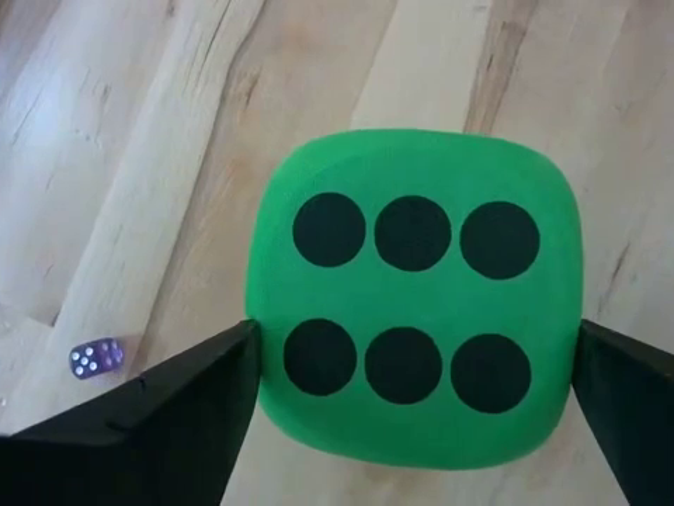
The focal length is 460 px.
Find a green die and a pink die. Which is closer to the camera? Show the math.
Green die: pixel (414, 271), depth ~ 10.1 cm
Pink die: pixel (96, 357), depth ~ 17.8 cm
Comparison: 10.1 < 17.8
Closer: green die
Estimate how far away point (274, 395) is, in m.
0.10
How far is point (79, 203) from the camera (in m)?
0.19
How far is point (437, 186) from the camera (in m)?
0.10
